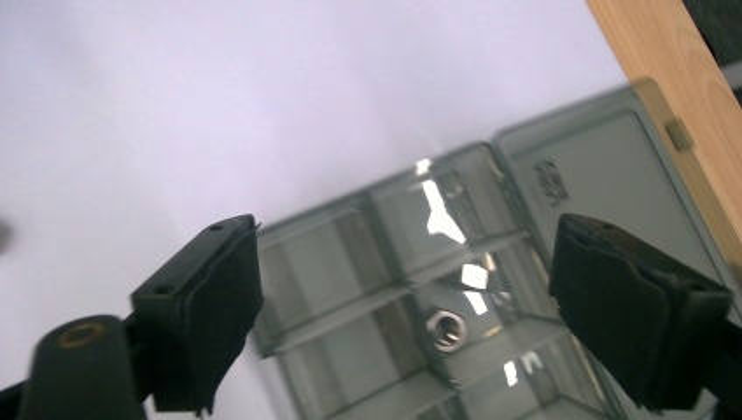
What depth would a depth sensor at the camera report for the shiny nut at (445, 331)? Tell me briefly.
The distance between the lens and the shiny nut at (445, 331) is 20.6 cm.

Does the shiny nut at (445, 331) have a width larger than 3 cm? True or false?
False

